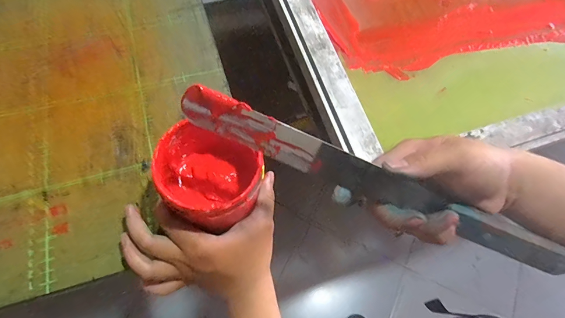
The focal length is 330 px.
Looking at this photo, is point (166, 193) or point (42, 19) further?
point (42, 19)

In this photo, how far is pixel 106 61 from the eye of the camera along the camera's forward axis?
0.401m

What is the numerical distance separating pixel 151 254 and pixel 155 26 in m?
0.303

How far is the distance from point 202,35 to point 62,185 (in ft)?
0.791

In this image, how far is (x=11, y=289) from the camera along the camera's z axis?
0.923ft

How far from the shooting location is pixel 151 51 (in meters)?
0.413

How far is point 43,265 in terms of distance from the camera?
290mm

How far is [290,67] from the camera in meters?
0.426

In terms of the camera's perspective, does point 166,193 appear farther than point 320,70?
No

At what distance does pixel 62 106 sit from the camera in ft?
1.210

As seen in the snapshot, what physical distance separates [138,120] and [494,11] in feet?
1.637

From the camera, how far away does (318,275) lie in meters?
1.236

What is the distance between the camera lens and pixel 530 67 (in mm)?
436

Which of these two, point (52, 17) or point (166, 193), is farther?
point (52, 17)

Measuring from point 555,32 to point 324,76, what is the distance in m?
0.360

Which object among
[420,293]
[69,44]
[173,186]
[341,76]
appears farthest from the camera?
[420,293]

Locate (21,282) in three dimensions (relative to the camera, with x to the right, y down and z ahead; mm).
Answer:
(-226, 107, 285)

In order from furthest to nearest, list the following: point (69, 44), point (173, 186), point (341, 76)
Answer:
point (69, 44) → point (341, 76) → point (173, 186)

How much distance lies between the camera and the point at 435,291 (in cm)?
117.7

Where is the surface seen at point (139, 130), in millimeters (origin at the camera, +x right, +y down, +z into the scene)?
(-156, -31, 358)

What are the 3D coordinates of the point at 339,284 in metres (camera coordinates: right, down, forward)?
(0.213, 0.471, 1.234)

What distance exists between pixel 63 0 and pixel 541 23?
65.9 centimetres

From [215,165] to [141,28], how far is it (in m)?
0.244
